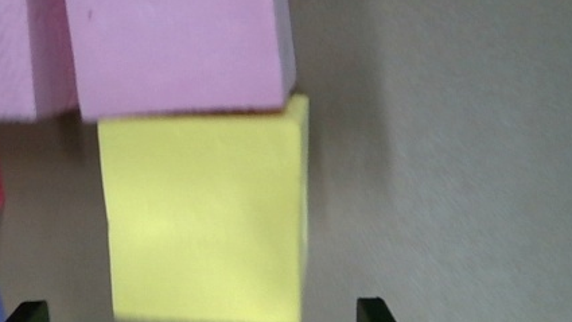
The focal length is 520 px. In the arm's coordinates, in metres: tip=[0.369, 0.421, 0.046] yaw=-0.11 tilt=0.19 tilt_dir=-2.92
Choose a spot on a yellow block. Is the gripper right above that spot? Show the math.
Yellow block: at (207, 210)
Where the gripper would land: (204, 305)
Error right in the image ≈ 0.004 m
Error up in the image ≈ 0.035 m
Image right, in the arm's axes = (cos(yaw), sin(yaw)) = (cos(-0.11), sin(-0.11)) = (0.994, -0.110)
Image up, in the arm's axes = (-sin(yaw), cos(yaw)) = (0.110, 0.994)
Move = error right × image right + error up × image up = 0.004 × (0.994, -0.110) + 0.035 × (0.110, 0.994) = (0.008, 0.034) m
New position = tip + move = (0.369, 0.421) + (0.008, 0.034) = (0.377, 0.455) m
Length of the move = √(0.008² + 0.034²) = 0.035 m
Lined up (within 0.02 m)? 0.035 ≥ 0.02, so no
